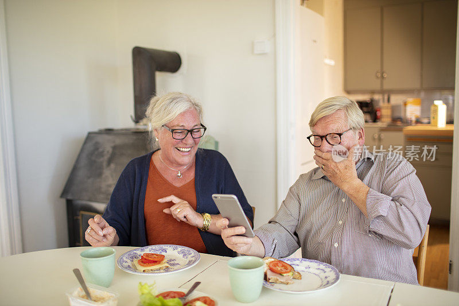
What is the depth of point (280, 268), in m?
1.178
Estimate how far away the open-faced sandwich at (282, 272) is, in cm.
116.4
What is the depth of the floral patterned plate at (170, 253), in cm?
136.2
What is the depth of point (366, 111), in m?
4.871
